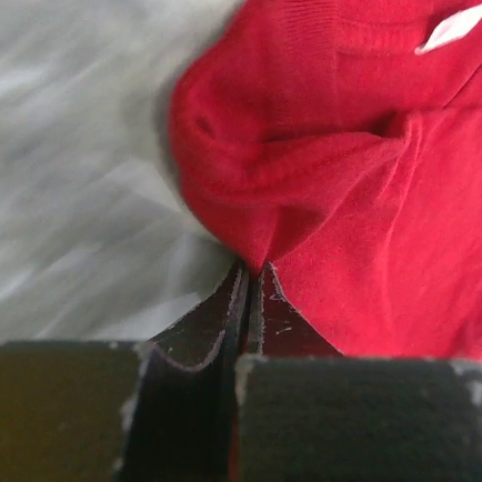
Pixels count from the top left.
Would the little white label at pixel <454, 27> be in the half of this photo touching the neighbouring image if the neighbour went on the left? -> no
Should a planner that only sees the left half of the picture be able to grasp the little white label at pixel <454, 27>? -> no
